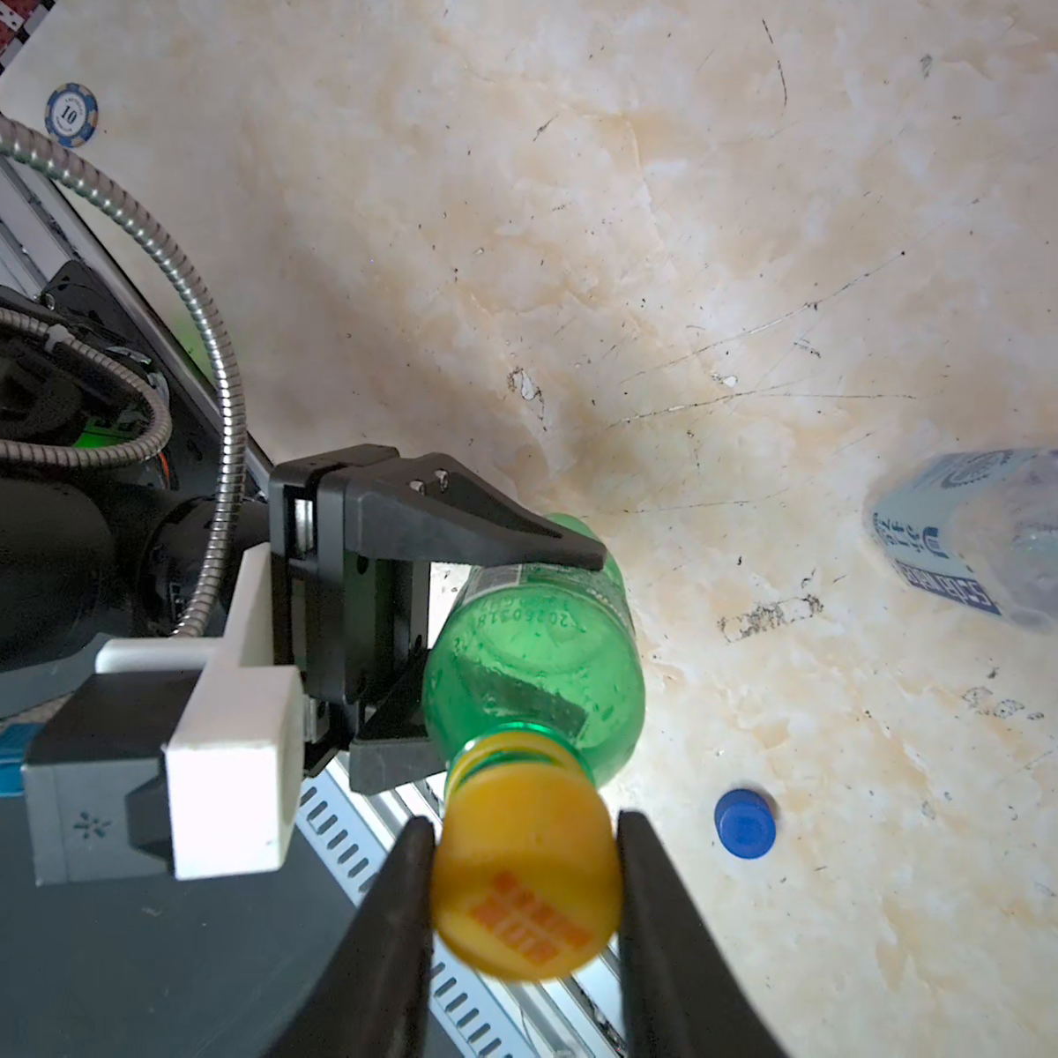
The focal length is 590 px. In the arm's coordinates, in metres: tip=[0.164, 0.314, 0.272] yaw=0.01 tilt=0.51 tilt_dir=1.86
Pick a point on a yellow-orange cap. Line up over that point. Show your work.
Yellow-orange cap: at (527, 901)
Going straight down, the gripper lands at: (531, 858)
Offset right in the picture ≈ 0.002 m
Offset up in the picture ≈ 0.002 m
Picture right, in the arm's axes = (cos(yaw), sin(yaw)) = (cos(0.01), sin(0.01)) = (1.000, 0.010)
Picture up, in the arm's axes = (-sin(yaw), cos(yaw)) = (-0.010, 1.000)
Move = offset right * picture right + offset up * picture up = 0.002 * (1.000, 0.010) + 0.002 * (-0.010, 1.000) = (0.002, 0.002) m
Target = tip + move = (0.164, 0.314) + (0.002, 0.002) = (0.166, 0.316) m
Distance to move = sqrt(0.002^2 + 0.002^2) = 0.003 m
Lined up before the move (within 0.02 m)? 0.003 < 0.02, so yes
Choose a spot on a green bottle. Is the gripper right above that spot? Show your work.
Green bottle: at (536, 668)
Going straight down, the gripper lands at: (531, 858)
Offset right in the picture ≈ -0.006 m
Offset up in the picture ≈ 0.018 m
Picture right, in the arm's axes = (cos(yaw), sin(yaw)) = (cos(0.01), sin(0.01)) = (1.000, 0.010)
Picture up, in the arm's axes = (-sin(yaw), cos(yaw)) = (-0.010, 1.000)
Move = offset right * picture right + offset up * picture up = -0.006 * (1.000, 0.010) + 0.018 * (-0.010, 1.000) = (-0.006, 0.018) m
Target = tip + move = (0.164, 0.314) + (-0.006, 0.018) = (0.158, 0.332) m
Distance to move = sqrt((-0.006)^2 + 0.018^2) = 0.019 m
Lined up (within 0.02 m)? 0.019 < 0.02, so yes
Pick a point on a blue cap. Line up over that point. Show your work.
Blue cap: at (746, 823)
Going straight down, the gripper lands at: (531, 858)
Offset right in the picture ≈ 0.084 m
Offset up in the picture ≈ -0.100 m (measured in the arm's xy plane; from this camera angle, the point appears above the landing spot)
Picture right, in the arm's axes = (cos(yaw), sin(yaw)) = (cos(0.01), sin(0.01)) = (1.000, 0.010)
Picture up, in the arm's axes = (-sin(yaw), cos(yaw)) = (-0.010, 1.000)
Move = offset right * picture right + offset up * picture up = 0.084 * (1.000, 0.010) + (-0.100) * (-0.010, 1.000) = (0.085, -0.099) m
Target = tip + move = (0.164, 0.314) + (0.085, -0.099) = (0.249, 0.215) m
Distance to move = sqrt(0.085^2 + (-0.099)^2) = 0.130 m
Lined up before the move (within 0.02 m)? 0.130 >= 0.02, so no
